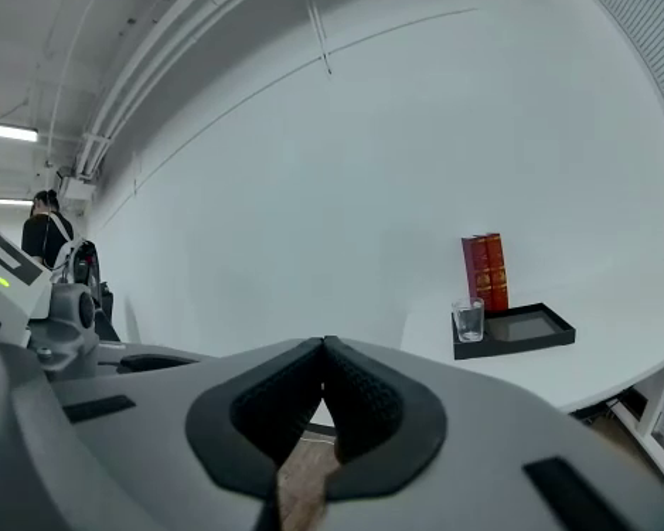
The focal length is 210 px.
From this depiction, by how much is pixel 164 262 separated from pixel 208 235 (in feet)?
2.351

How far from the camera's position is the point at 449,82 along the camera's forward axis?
0.643m

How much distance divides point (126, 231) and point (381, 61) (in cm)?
306.5

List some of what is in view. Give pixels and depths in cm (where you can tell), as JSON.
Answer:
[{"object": "person", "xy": [47, 230]}, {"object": "cup", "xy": [472, 320], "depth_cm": 49.0}]

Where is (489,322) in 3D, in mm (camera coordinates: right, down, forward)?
(487, 190, 588)

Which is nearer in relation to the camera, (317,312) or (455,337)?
(455,337)

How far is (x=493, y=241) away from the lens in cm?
57.1

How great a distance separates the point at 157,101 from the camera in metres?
1.469

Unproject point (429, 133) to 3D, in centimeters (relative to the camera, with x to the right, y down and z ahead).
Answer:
(40.6, -52.2, 72.3)

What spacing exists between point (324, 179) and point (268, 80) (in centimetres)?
79.4

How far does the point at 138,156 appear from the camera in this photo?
5.612 ft

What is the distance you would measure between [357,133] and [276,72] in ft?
2.348

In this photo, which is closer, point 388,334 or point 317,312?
point 388,334

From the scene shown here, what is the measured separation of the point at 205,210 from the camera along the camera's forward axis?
1.265m

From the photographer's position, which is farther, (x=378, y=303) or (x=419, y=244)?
(x=378, y=303)

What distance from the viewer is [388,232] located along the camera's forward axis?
0.855 meters

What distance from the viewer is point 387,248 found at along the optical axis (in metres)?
0.867

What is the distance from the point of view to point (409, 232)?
32.39 inches
